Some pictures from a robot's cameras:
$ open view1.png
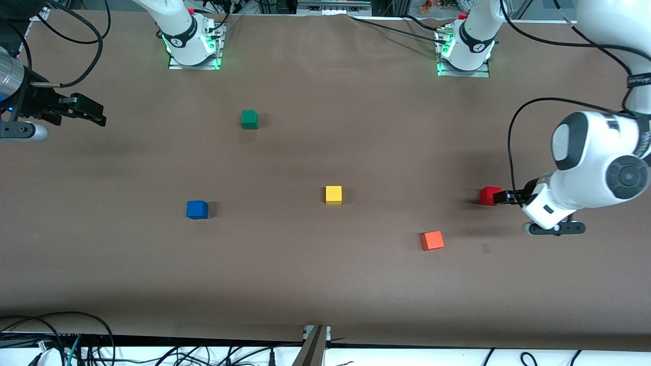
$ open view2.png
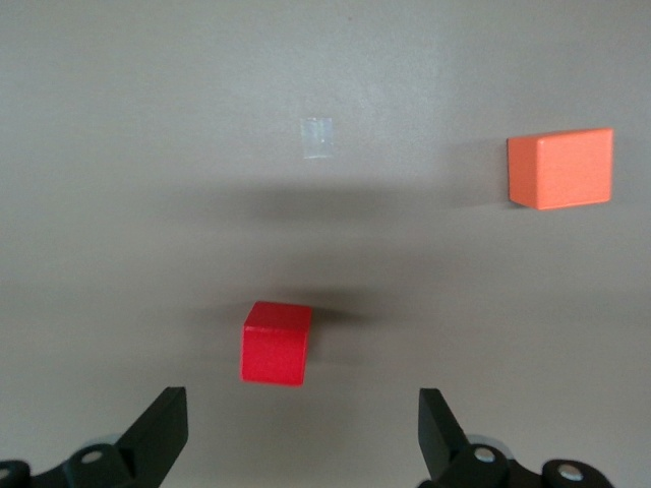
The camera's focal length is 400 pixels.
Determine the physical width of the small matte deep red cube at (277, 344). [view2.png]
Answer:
I'd estimate 0.050 meters.
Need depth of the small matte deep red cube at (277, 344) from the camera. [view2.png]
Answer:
It's 0.297 meters away.
